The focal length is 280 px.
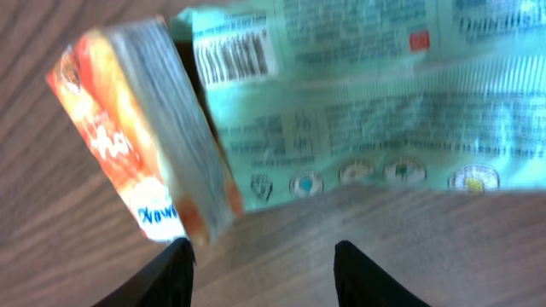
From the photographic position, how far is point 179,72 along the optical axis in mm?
86

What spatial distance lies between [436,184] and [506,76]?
3.5 cm

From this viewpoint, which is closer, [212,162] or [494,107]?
[494,107]

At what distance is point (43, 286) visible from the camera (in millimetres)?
176

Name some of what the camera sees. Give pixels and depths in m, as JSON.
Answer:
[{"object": "orange box", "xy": [136, 146], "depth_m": 0.085}]

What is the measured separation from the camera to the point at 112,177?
96mm

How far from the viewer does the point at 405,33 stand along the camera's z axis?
0.077 m

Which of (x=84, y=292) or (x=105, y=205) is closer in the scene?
(x=105, y=205)

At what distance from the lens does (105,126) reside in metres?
0.087

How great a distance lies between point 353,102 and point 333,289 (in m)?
0.106

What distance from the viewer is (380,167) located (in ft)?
0.302

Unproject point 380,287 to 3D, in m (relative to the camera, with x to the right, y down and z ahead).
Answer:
(0.025, 0.031, 0.062)

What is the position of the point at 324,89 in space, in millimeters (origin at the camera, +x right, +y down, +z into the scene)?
(17, -19, 86)

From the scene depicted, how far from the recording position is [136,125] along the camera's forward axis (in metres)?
0.082

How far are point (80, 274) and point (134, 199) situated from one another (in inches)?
4.56

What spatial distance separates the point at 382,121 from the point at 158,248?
5.18 inches

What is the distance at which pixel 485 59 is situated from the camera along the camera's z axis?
71 mm

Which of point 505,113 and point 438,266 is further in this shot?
point 438,266
